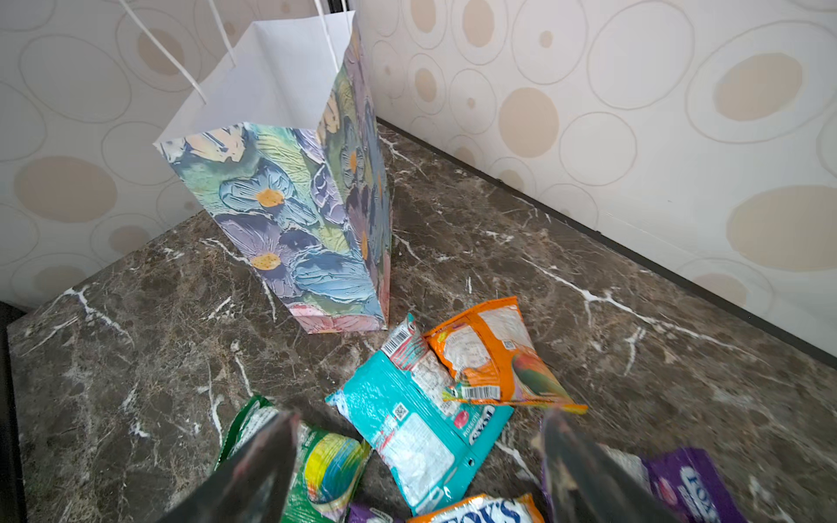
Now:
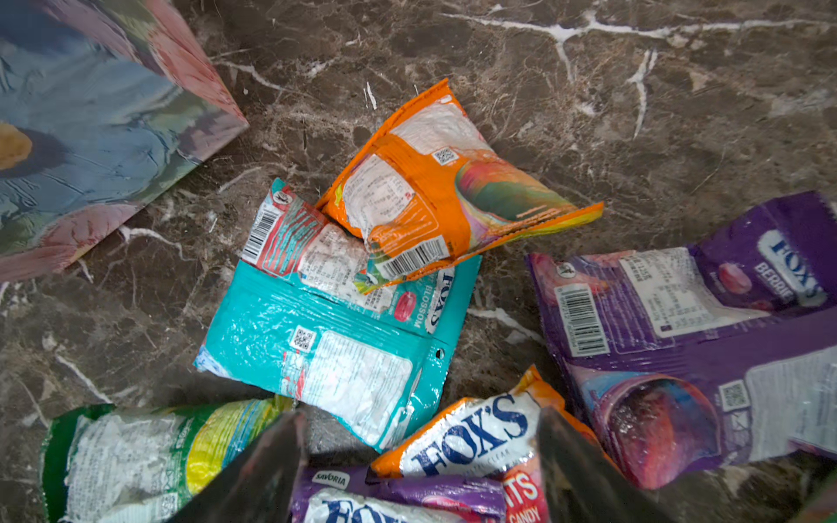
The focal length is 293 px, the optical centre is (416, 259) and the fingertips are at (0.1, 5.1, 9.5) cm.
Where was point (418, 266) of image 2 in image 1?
[481, 397]
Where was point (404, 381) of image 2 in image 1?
[446, 469]
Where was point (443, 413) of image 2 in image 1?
[465, 500]
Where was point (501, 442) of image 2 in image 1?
out of view
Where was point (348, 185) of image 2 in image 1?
[452, 336]
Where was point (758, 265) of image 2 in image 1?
[679, 486]
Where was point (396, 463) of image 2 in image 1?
out of view
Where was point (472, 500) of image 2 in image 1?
out of view
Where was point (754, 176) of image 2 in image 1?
[699, 434]
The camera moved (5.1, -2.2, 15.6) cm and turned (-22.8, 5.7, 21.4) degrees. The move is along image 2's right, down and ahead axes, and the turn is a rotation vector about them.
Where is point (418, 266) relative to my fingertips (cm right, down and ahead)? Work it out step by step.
Match in image 1: (481, 397)
Lens distortion: small, but non-square pixels can throw off triangulation
Depth ~ 14.9 cm
Right of the camera = (x - centre x) * depth / focal length = (418 - 416) * 14.9 / 293 = 0.1 cm
Down from the camera = (y - centre y) * depth / focal length = (266 - 259) * 14.9 / 293 = 0.4 cm
Offset = (right, down, depth) - fingertips = (0.1, 0.4, 14.9) - (0.1, 5.1, 9.5) = (0.0, -4.7, 5.4) cm
Between the fingers? no
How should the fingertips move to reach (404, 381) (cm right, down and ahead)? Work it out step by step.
Match in image 1: (446, 469)
Lens distortion: small, but non-square pixels can throw off triangulation
Depth ~ 18.5 cm
Right of the camera ~ -0.8 cm
Down from the camera ~ 7.2 cm
Offset = (right, down, depth) - fingertips = (-0.8, 7.2, 18.5) - (0.1, 5.1, 9.5) = (-0.9, 2.1, 9.0) cm
Between the fingers? no
